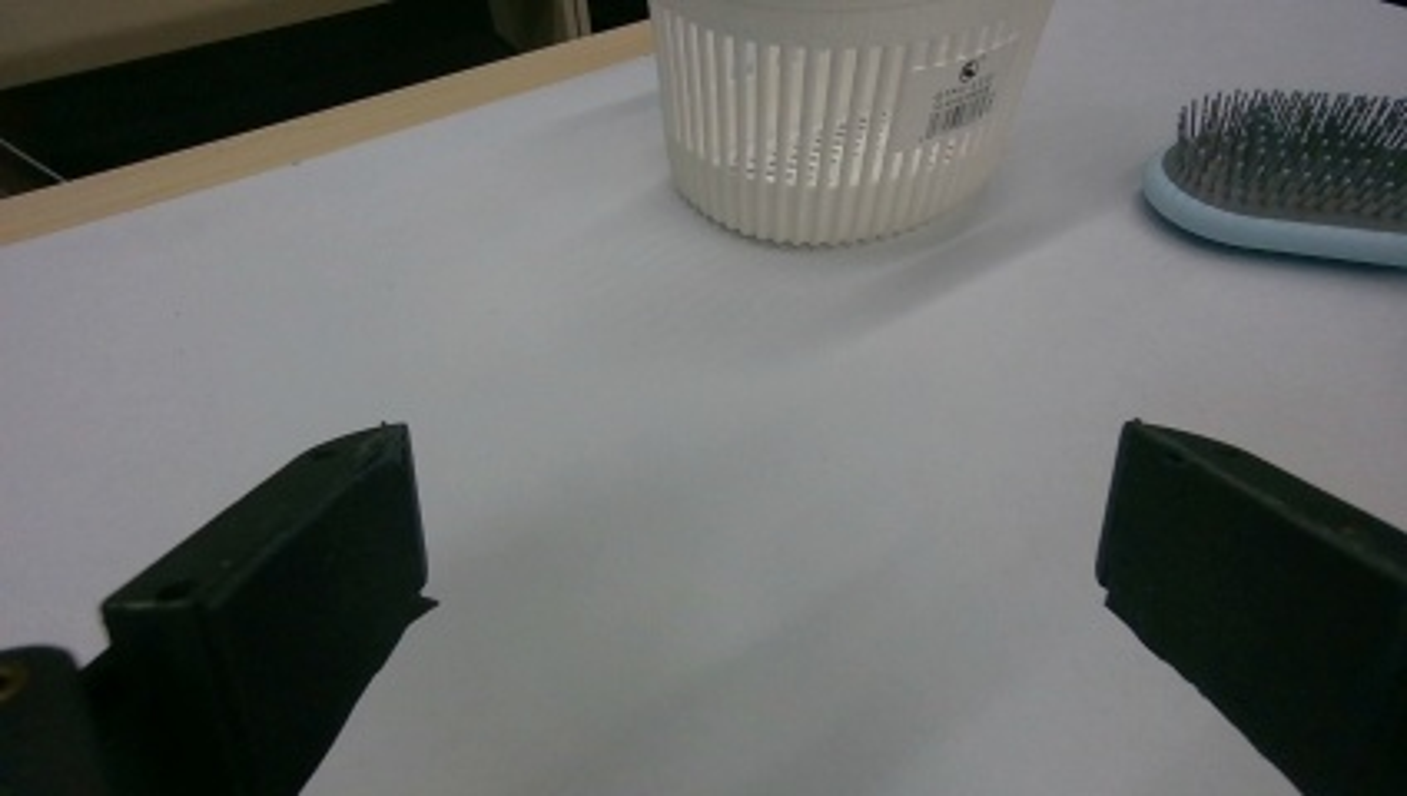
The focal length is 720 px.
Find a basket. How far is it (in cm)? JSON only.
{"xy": [837, 124], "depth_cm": 24.7}
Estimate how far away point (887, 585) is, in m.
0.195
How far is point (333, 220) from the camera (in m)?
0.318
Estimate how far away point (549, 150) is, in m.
0.352
